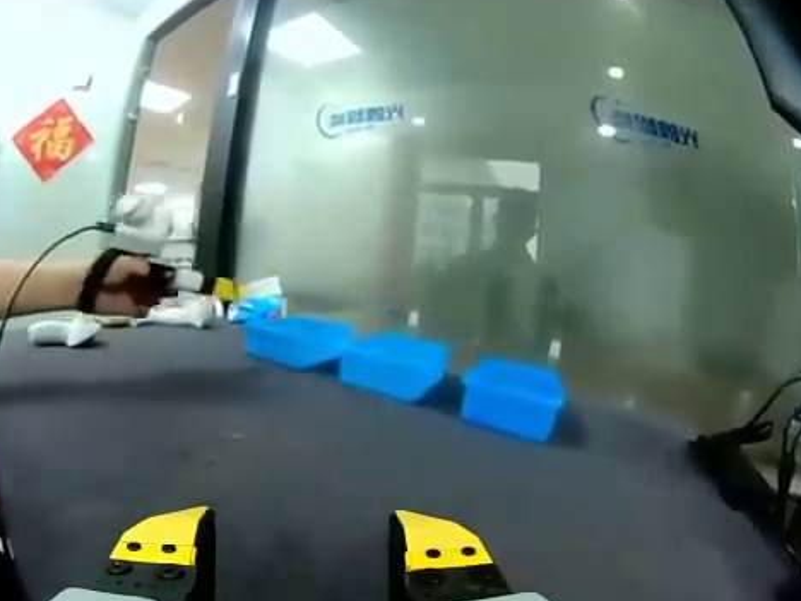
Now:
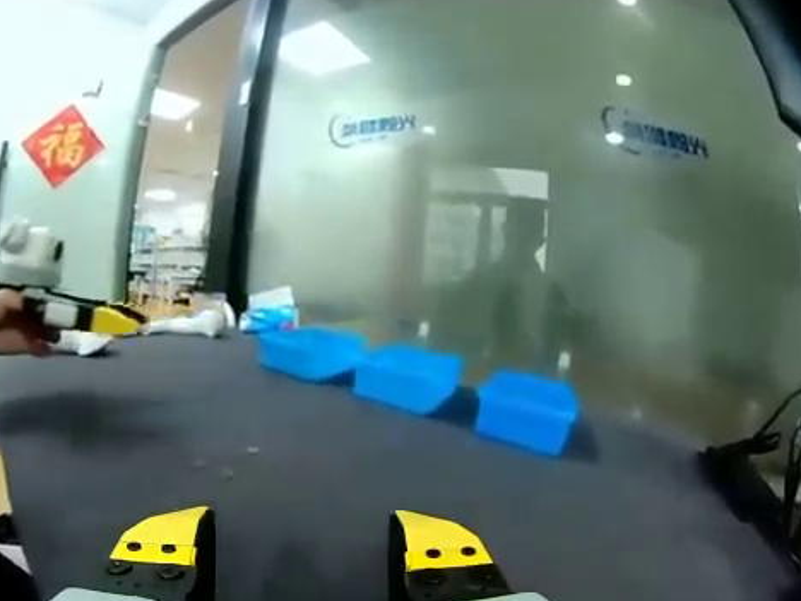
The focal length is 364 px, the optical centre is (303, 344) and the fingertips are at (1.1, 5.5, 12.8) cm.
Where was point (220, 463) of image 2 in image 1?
[205, 449]
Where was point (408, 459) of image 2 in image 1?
[395, 447]
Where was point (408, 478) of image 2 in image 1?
[396, 467]
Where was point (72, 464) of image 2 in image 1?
[65, 456]
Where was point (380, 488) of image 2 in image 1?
[369, 478]
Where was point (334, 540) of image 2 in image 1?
[327, 528]
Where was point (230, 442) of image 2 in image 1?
[217, 431]
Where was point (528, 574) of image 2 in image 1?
[518, 564]
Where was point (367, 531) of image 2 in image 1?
[361, 523]
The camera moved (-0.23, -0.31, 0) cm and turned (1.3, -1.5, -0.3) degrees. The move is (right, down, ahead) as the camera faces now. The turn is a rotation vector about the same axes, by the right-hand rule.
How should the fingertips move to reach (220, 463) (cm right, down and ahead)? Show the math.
Same point in image 1: (205, 449)
Lens distortion: small
Corrected for the turn = (205, 449) rotated by (-1.3, 1.5, 0.3) degrees = (214, 457)
Disparity in x = 214 - 220 = -6 px, too small to triangulate
Estimated depth ≈ 27.9 cm
Right of the camera ≈ -6.8 cm
Down from the camera ≈ 9.7 cm
Offset = (right, down, depth) - fingertips = (-6.8, 9.7, 27.9) - (1.1, 5.5, 12.8) = (-7.9, 4.2, 15.1) cm
Is that point where the fingertips would close? no
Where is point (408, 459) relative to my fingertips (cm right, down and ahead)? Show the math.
Same point in image 1: (395, 447)
Lens distortion: small
Corrected for the turn = (395, 447) rotated by (-1.3, 1.5, 0.3) degrees = (405, 457)
Disparity in x = 405 - 408 = -3 px, too small to triangulate
Estimated depth ≈ 31.3 cm
Right of the camera ≈ 9.6 cm
Down from the camera ≈ 10.6 cm
Offset = (right, down, depth) - fingertips = (9.6, 10.6, 31.3) - (1.1, 5.5, 12.8) = (8.5, 5.1, 18.5) cm
Is that point where the fingertips would close? no
